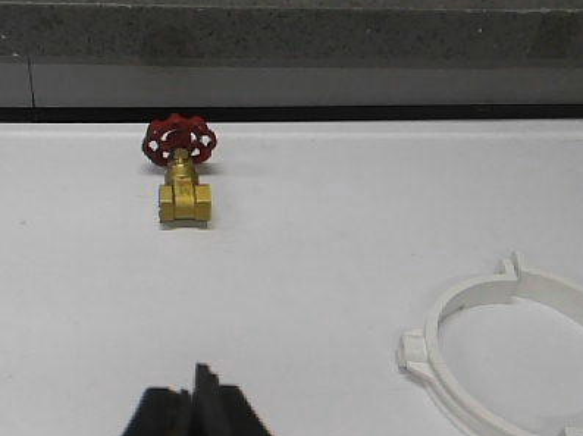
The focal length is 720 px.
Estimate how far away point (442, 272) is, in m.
0.461
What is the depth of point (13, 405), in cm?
37.6
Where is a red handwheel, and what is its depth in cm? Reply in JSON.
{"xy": [174, 132], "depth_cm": 49.6}
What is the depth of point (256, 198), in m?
0.506
